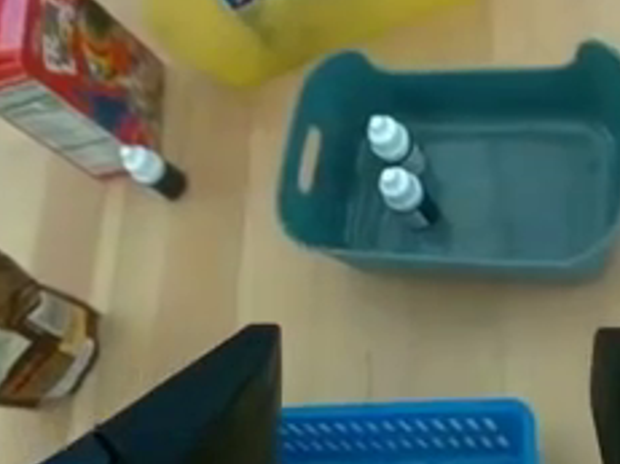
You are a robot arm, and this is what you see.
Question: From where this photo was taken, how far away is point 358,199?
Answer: 44.1 centimetres

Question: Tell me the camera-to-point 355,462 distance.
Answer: 39.3 centimetres

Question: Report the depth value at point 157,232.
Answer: 49.5 centimetres

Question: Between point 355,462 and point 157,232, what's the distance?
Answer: 18.1 centimetres

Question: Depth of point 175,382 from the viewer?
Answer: 8.8 centimetres

